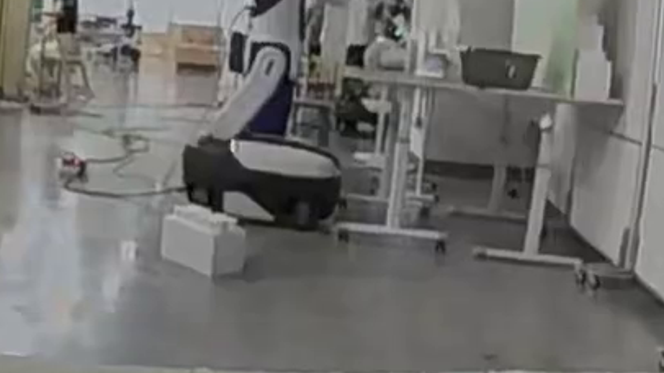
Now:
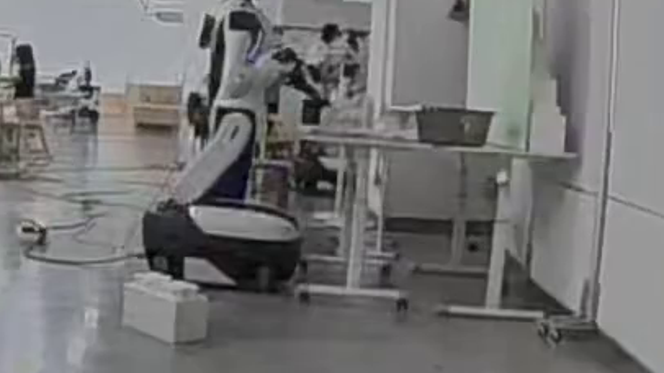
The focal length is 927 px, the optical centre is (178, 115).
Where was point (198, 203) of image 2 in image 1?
[238, 138]
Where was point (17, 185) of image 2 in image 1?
[57, 120]
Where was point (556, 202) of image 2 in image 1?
[599, 149]
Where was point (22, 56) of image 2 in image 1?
out of view
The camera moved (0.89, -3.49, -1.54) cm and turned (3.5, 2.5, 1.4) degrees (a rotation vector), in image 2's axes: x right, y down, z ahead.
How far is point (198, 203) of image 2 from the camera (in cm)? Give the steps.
In image 1: (238, 138)
Lens distortion: small
Without the rotation = (238, 138) rotated by (-3.5, -2.5, -1.4) degrees = (199, 194)
Parallax in y = 194 - 203 = -9 px, too small to triangulate
Estimated depth: about 413.8 cm
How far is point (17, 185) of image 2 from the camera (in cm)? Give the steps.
In image 1: (57, 120)
Lens distortion: small
Without the rotation = (57, 120) rotated by (-3.5, -2.5, -1.4) degrees = (16, 180)
Parallax in y = 180 - 185 = -5 px, too small to triangulate
Estimated depth: about 668.5 cm
